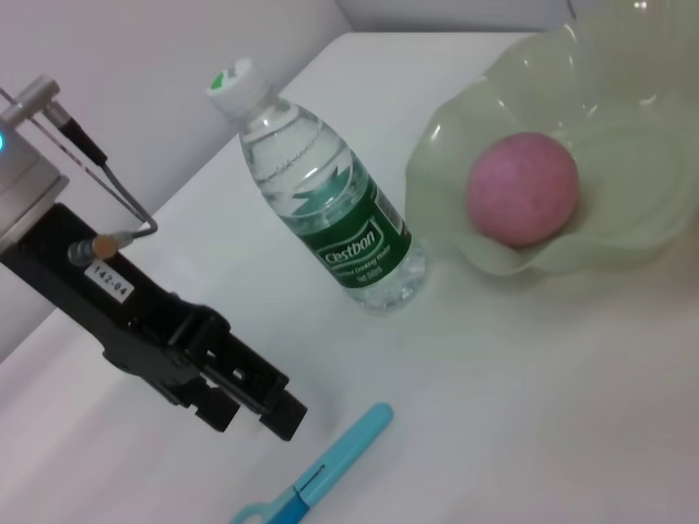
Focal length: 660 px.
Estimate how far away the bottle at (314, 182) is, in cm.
40.1
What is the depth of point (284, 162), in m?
0.36
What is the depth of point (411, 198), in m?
0.41
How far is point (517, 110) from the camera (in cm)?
45.5
